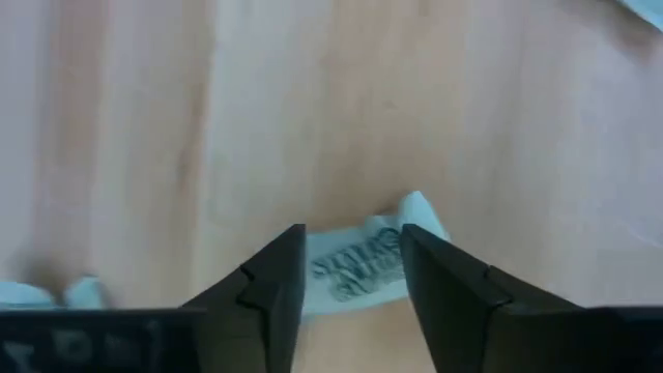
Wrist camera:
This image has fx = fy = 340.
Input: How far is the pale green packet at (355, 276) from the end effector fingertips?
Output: Close to 1.2 centimetres.
